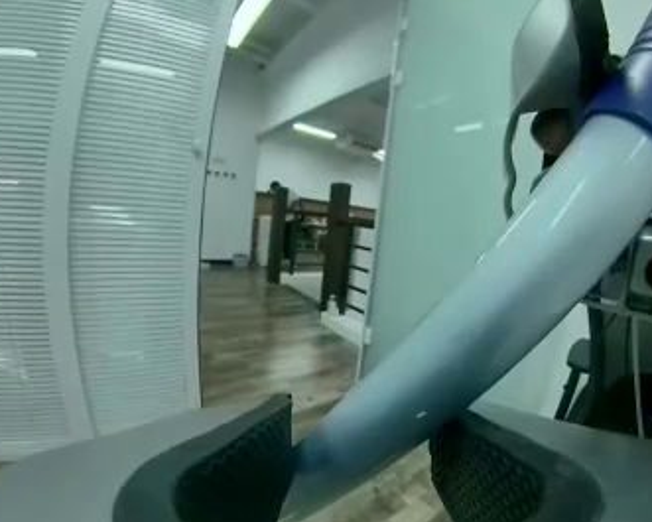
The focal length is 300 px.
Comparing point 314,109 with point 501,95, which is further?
point 314,109

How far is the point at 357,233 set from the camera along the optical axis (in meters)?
2.85

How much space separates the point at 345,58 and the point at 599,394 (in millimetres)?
3391

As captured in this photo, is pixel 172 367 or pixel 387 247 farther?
pixel 387 247

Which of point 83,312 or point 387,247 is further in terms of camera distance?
point 387,247

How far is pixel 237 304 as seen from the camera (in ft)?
10.70

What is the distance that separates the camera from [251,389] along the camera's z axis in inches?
67.59

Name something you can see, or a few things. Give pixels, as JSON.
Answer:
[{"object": "pale grey shaft", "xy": [509, 276]}]

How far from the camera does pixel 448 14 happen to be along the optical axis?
118.3 cm

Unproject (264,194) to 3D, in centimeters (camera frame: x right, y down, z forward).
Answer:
(-107.9, -116.8, 511.9)

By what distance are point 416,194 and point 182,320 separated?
1.23 meters

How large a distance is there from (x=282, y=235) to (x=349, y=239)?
5.275 feet

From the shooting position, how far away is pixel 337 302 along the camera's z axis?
286.4 cm

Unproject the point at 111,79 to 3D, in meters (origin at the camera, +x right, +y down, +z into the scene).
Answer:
(-0.773, -0.626, 0.843)

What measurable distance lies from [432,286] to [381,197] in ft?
1.98

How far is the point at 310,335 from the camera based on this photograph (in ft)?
8.47

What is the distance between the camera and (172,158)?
1.03 meters

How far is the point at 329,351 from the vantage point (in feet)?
7.55
